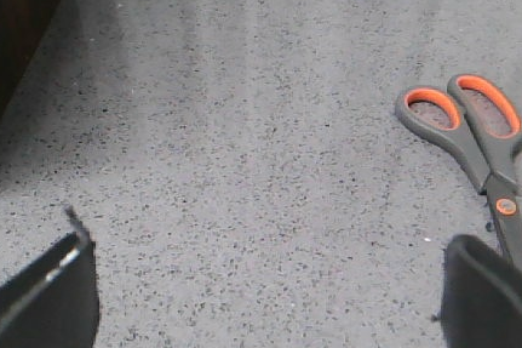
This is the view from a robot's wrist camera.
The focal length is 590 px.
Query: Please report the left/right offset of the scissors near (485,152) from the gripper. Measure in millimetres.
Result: 130 right
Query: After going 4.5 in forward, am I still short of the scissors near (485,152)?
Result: Yes
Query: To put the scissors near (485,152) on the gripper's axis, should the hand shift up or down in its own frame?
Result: down
